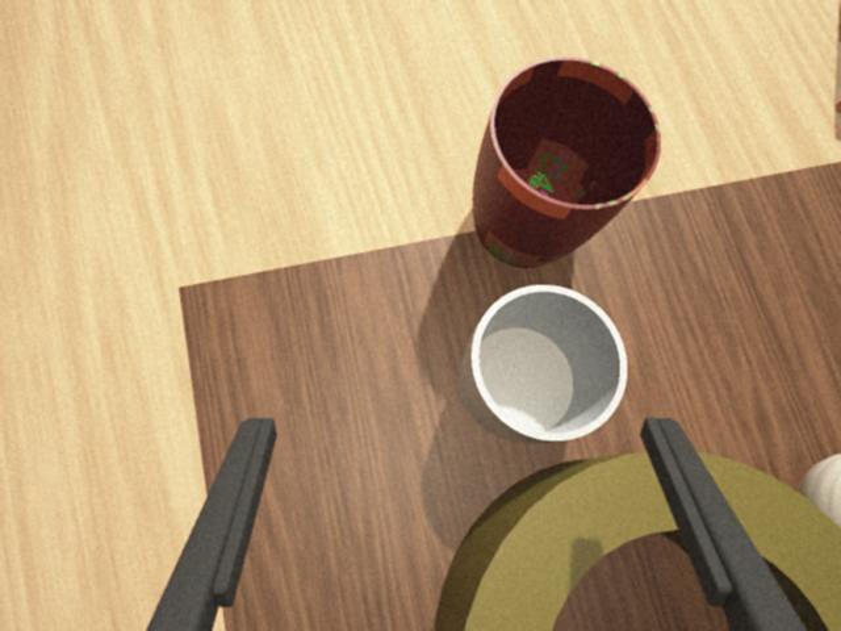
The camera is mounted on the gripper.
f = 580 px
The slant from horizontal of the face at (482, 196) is 87°.
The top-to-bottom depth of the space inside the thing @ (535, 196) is 5.5 centimetres.
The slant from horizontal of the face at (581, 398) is 85°.
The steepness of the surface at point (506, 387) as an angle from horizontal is 0°.
